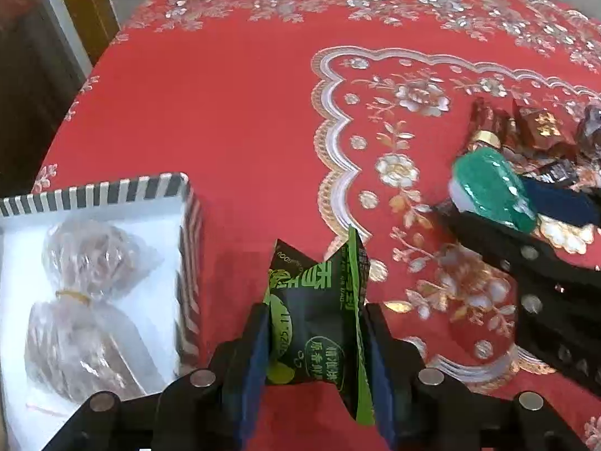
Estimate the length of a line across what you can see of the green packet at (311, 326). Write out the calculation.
Physical size ≈ 2.8 cm
Opposite edges: (272, 328), (359, 325)
Size in the image = sqrt((359 - 272)^2 + (328 - 325)^2) = 87 px
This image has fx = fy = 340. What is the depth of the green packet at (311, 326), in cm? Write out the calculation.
Depth = focal length * physical size / size in the image = 340 * 2.8 / 87 = 10.9 cm
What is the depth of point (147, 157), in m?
0.21
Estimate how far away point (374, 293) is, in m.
0.18
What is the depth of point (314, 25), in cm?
29.2
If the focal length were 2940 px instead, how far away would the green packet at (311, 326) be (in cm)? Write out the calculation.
Depth = focal length * physical size / size in the image = 2940 * 2.8 / 87 = 94.6 cm
